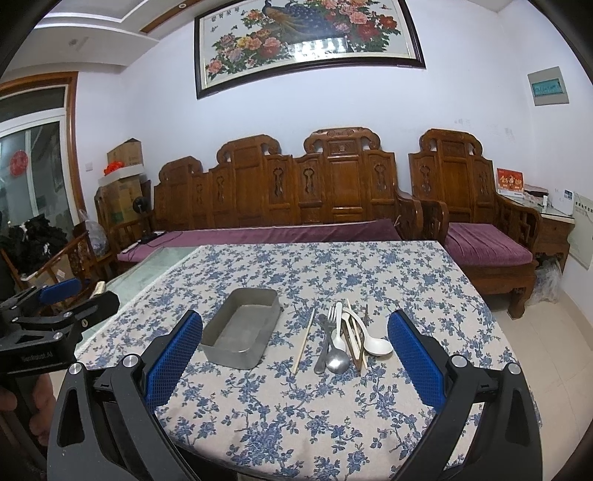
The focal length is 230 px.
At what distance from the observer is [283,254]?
0.86 metres

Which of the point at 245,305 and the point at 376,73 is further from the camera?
the point at 376,73

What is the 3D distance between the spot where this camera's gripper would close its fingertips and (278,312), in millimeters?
416

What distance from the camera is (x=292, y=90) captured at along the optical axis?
1.36 metres

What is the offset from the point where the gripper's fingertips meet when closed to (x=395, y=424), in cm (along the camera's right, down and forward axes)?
(14.8, 22.4, 11.2)

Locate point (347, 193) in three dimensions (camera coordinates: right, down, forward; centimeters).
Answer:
(35.0, -37.6, 146.1)

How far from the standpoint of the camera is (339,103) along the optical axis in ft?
4.35

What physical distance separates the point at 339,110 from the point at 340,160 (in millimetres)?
374

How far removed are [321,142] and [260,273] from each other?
1110mm

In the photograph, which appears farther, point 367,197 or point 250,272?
point 367,197

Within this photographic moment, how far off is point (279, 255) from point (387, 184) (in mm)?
968

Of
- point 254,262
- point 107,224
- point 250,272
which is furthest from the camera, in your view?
point 107,224

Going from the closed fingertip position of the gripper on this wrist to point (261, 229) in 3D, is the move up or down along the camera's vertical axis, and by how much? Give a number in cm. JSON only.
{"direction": "up", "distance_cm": 17.1}

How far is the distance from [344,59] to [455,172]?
1106mm

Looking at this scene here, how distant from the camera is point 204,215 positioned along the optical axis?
5.805 ft

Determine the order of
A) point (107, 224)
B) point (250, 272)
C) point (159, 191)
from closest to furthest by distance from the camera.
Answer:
point (250, 272), point (107, 224), point (159, 191)

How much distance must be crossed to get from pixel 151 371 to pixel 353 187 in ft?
4.99

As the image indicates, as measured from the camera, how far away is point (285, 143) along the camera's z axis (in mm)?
1523

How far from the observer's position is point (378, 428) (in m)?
0.24

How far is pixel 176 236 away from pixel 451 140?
2.22 metres

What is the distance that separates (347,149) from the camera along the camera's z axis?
4.623ft

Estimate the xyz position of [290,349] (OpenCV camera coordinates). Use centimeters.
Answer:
(-0.9, 20.0, 42.9)

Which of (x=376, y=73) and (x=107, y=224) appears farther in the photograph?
(x=107, y=224)

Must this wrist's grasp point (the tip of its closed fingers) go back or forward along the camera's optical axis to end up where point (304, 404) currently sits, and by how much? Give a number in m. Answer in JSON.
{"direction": "forward", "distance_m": 0.178}

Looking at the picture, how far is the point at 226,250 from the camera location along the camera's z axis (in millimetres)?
963

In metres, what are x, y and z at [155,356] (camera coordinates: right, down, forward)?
(-0.058, 0.044, 0.074)

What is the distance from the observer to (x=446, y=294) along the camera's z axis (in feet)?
1.64
